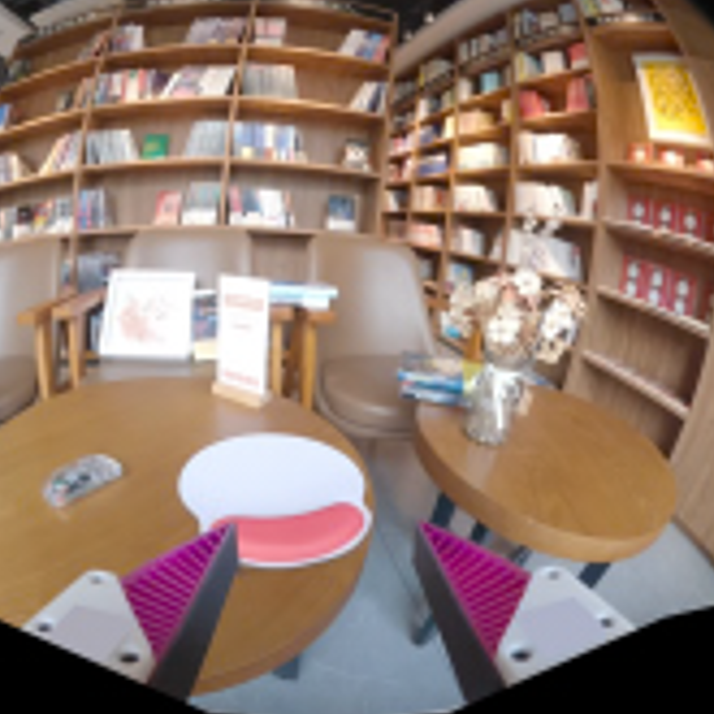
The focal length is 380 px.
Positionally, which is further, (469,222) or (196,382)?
(469,222)

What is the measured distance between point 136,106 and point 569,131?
2663 mm

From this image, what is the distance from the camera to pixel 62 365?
1130 mm

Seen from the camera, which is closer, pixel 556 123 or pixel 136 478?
pixel 136 478

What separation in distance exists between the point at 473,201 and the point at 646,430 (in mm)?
2140

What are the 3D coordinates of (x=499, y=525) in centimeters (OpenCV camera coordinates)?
(20.2, 22.8, 46.1)

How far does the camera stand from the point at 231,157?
177.1 cm

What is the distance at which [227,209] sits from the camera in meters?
1.904

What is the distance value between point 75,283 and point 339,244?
5.215 ft

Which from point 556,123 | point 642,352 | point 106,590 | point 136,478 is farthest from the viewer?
point 556,123

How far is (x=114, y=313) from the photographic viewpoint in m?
1.014

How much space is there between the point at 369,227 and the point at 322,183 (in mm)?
415

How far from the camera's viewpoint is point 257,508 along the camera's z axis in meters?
0.397

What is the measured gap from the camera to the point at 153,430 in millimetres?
512

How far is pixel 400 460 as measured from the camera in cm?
158.3

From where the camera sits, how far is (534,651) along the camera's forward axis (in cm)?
5.9

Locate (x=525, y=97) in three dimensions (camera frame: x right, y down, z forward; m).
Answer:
(1.232, -1.862, 1.985)

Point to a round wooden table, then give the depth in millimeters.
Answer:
[62, 551], 255 millimeters
